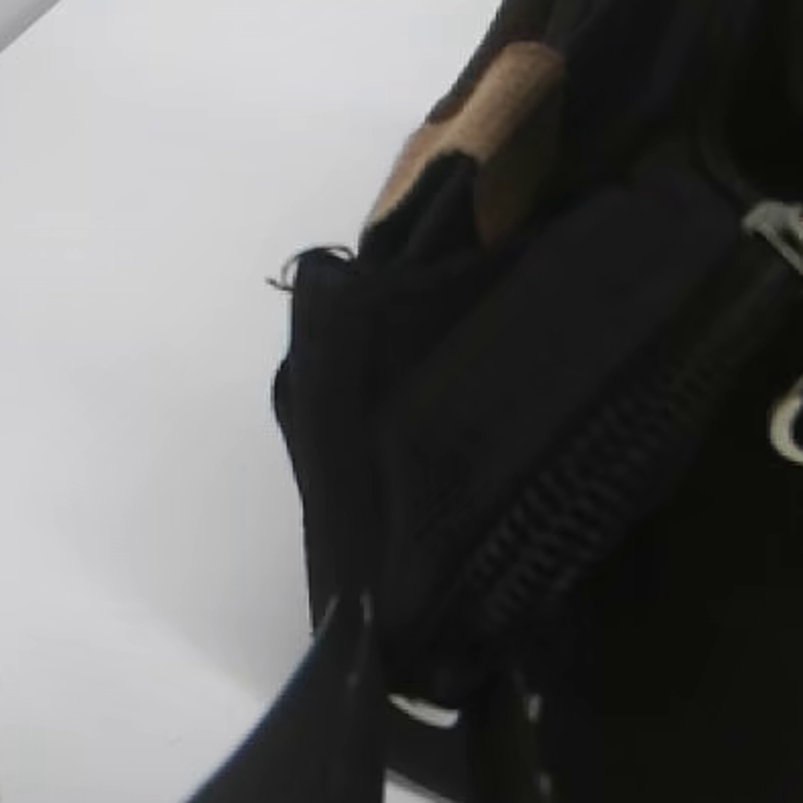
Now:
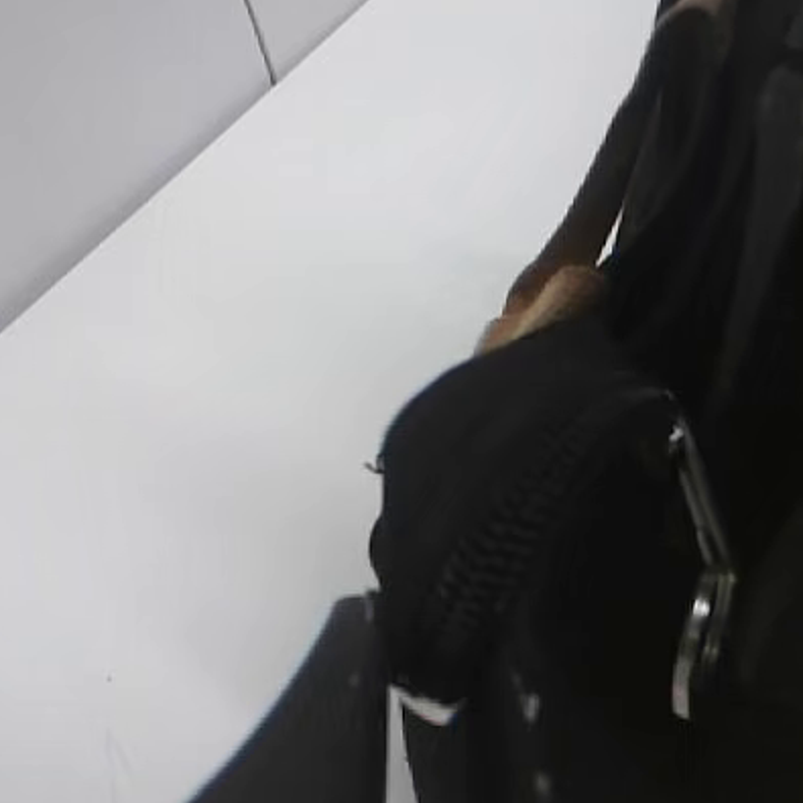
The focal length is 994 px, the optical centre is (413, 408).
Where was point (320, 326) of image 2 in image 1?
[202, 195]
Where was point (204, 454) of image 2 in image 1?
[74, 341]
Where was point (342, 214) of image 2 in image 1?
[223, 70]
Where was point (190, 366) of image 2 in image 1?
[53, 243]
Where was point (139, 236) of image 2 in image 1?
out of view
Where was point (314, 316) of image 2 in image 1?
[195, 184]
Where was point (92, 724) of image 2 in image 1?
out of view
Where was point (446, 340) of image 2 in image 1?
[346, 208]
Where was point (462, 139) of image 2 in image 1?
out of view
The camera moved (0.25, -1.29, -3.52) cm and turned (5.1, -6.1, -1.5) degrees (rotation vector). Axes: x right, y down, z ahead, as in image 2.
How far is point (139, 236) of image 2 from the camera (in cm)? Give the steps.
In image 1: out of view, so can't triangulate
Depth ≈ 49.6 cm
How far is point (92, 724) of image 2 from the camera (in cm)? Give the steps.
In image 1: out of view, so can't triangulate
Depth ≈ 34.0 cm
